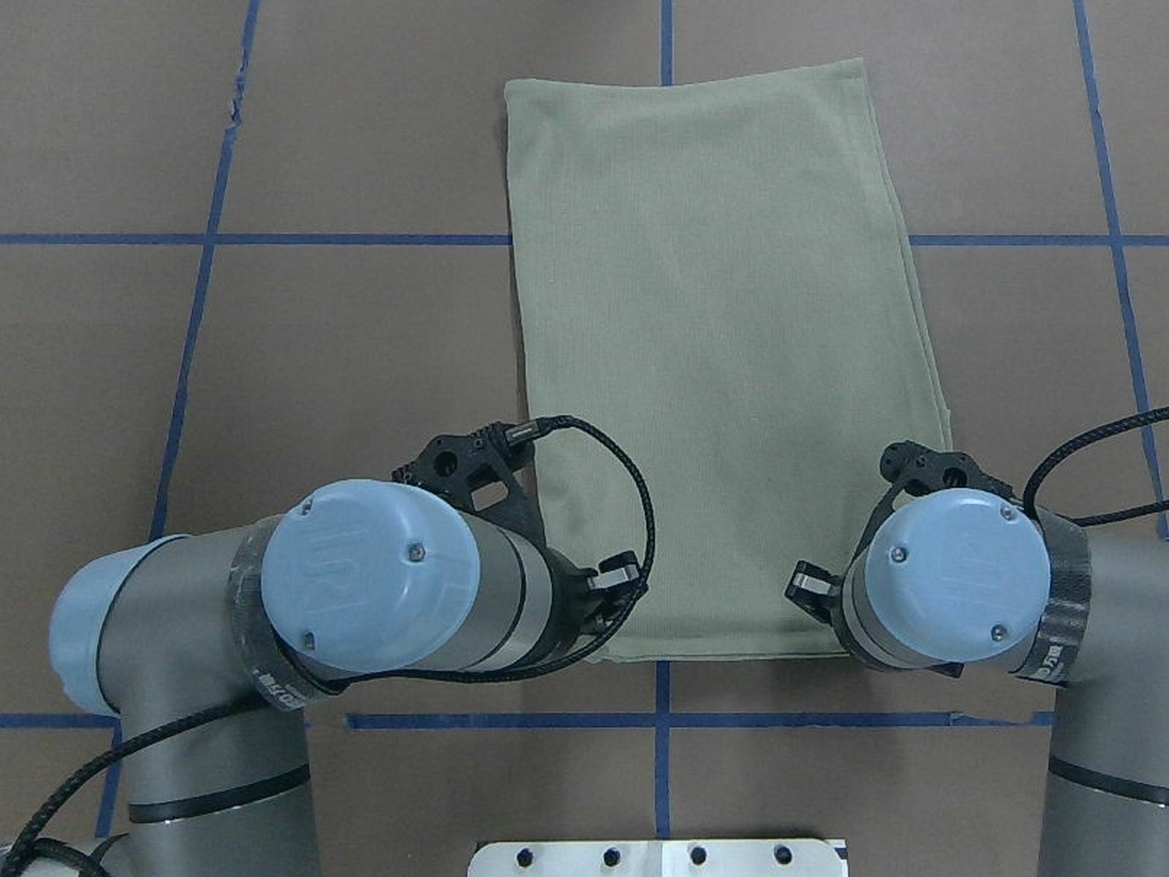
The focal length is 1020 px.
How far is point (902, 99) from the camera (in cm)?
93.9
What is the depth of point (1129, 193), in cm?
92.5
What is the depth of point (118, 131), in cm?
93.3
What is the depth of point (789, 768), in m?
0.746
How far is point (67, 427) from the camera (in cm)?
82.9
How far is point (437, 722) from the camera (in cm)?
75.6
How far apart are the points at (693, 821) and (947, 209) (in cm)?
54.8
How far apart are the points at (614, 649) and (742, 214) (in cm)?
38.5
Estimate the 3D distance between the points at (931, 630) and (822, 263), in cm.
47.6
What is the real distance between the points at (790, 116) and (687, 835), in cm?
61.3
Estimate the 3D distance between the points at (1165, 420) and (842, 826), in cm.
41.7
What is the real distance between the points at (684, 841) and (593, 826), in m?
0.067
